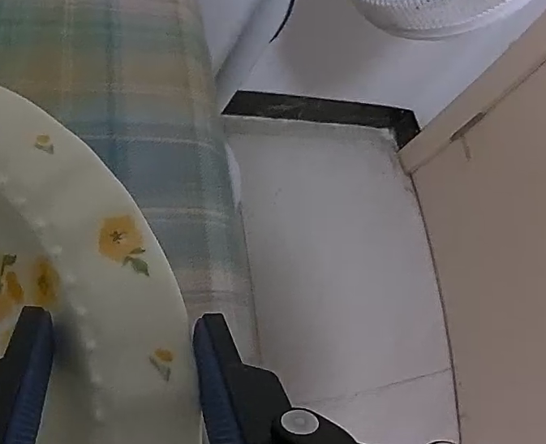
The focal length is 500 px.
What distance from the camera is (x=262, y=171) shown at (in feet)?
3.65

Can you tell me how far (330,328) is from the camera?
1.05 metres

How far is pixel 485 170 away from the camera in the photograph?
3.457 feet

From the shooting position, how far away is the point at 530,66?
89.6 cm

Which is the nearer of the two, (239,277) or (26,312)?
(26,312)

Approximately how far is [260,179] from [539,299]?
2.193ft

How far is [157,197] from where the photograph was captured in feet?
0.61

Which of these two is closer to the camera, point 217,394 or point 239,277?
point 217,394

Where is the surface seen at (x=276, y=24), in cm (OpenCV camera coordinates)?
(1.4, -25.0, 61.2)

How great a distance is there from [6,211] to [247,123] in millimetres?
1052

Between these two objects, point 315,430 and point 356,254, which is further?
point 356,254

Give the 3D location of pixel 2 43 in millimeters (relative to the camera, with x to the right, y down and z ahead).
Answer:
(-113, -78, 183)

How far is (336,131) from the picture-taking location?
1.25 m

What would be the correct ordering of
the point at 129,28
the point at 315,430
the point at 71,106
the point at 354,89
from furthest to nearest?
the point at 354,89 → the point at 129,28 → the point at 71,106 → the point at 315,430

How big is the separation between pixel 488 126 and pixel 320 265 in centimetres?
49.0

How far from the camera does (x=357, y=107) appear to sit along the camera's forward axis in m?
1.19

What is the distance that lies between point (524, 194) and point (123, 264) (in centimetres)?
102.9

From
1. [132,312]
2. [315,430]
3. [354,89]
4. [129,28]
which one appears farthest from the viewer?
[354,89]

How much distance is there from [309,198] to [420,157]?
1.093ft

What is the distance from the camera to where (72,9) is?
0.20 metres

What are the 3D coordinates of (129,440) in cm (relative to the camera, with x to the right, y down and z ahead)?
(-2.7, 4.5, 9.3)

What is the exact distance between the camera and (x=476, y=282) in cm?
109.3
